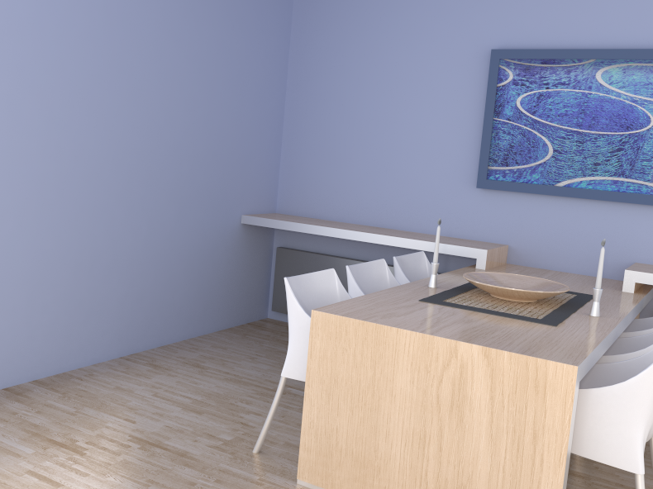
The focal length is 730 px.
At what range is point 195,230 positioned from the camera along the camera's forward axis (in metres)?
4.89

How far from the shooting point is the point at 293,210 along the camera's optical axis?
18.6 feet

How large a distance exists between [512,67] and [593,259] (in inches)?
51.7

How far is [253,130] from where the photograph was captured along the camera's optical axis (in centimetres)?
531

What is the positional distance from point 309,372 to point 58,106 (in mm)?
1991

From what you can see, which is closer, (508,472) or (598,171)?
(508,472)

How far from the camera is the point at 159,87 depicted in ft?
14.4

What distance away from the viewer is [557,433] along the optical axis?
8.11 ft

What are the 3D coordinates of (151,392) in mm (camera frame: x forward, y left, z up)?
(3868, 928, -787)

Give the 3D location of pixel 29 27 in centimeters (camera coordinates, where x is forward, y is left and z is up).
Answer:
(353, 147, 107)

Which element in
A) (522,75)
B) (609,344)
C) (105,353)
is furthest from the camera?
(522,75)

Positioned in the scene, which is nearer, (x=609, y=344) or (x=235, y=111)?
(x=609, y=344)

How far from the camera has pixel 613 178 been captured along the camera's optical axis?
4470 millimetres

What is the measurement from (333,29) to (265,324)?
228cm

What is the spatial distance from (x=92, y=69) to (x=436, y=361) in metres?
2.50

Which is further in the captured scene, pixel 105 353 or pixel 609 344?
pixel 105 353

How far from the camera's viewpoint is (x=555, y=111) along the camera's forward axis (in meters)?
4.60

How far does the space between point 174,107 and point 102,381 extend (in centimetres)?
173

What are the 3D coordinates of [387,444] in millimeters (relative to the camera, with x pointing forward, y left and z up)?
(2781, -226, -750)

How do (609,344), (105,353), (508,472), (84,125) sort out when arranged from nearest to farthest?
(508,472), (609,344), (84,125), (105,353)

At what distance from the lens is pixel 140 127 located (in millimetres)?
4297

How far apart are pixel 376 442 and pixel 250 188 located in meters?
2.93

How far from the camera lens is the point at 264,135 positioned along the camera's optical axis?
5.45 m
